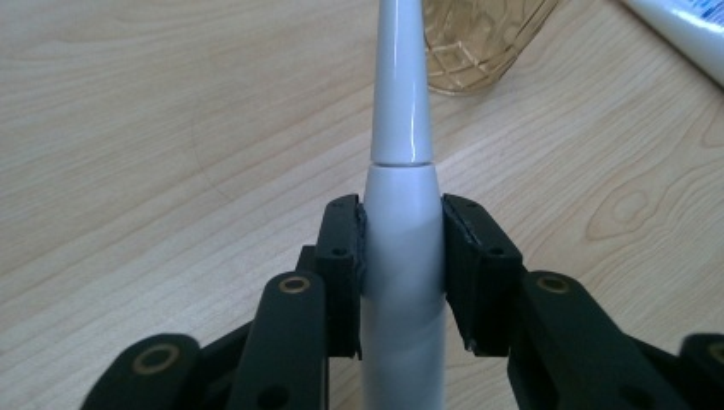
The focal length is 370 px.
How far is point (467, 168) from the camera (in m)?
0.19
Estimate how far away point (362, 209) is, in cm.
9.8
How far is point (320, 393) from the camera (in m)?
0.05
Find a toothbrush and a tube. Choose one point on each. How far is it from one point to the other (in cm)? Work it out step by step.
Toothbrush: pixel (403, 303), depth ≈ 9.3 cm
Tube: pixel (687, 21), depth ≈ 21.2 cm
Difference in the image plane ≈ 22.0 cm
Depth difference = 21.2 − 9.3 = 11.9 cm
Straight-line distance = √(difference in the image plane² + depth difference²) = √(22.0² + 11.9²) = 25.0 cm
